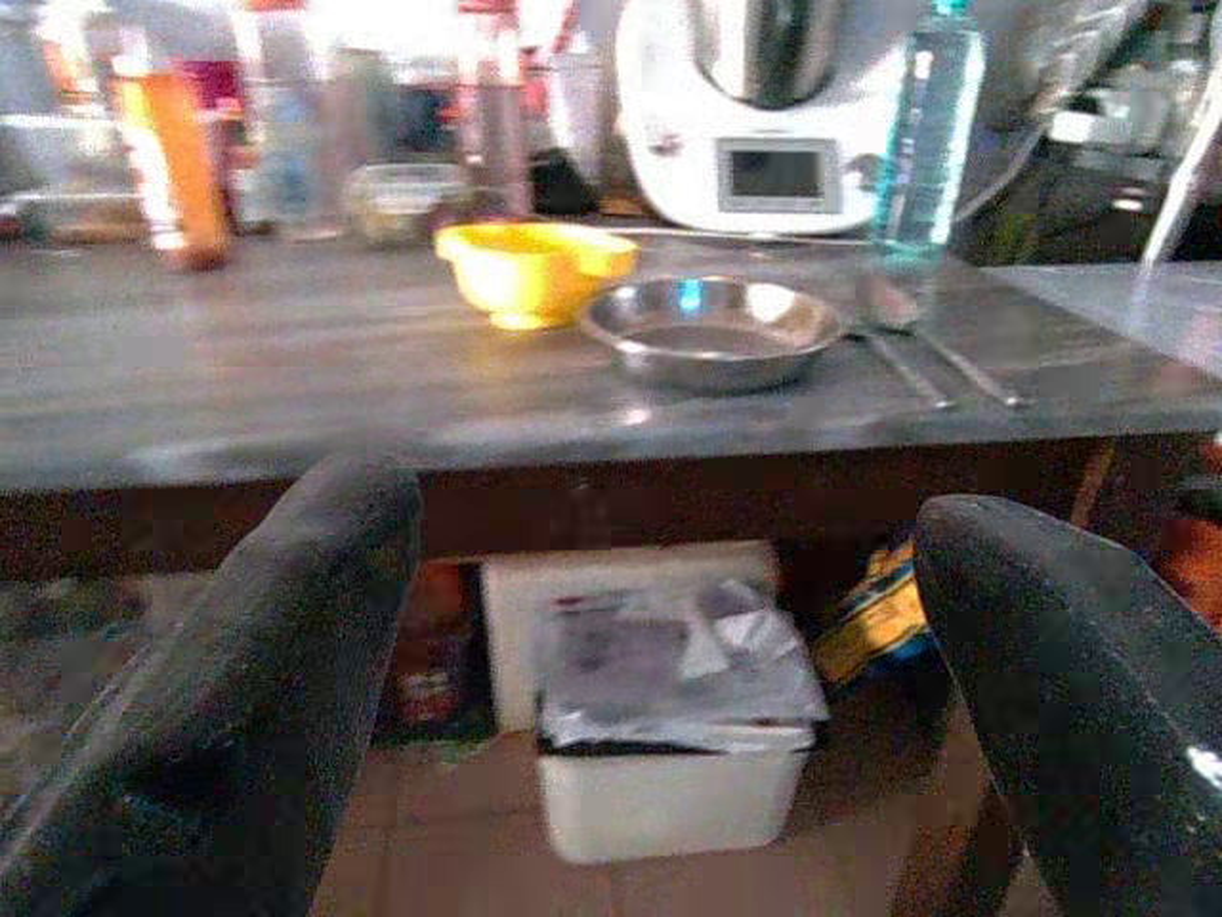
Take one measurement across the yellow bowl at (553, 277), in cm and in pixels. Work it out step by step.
True span ≈ 11.5 cm
Endpoints: (455, 277), (623, 277)
Span in pixels = 623 - 455 = 168 px
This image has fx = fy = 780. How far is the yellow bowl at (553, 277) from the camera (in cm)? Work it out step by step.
Depth = focal length × true span / span in pixels = 780 × 11.5 / 168 = 53.4 cm
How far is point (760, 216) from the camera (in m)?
0.754
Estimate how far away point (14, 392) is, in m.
0.433
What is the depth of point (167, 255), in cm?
66.2
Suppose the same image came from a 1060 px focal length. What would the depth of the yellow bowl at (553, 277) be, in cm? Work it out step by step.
Depth = focal length × true span / span in pixels = 1060 × 11.5 / 168 = 72.6 cm
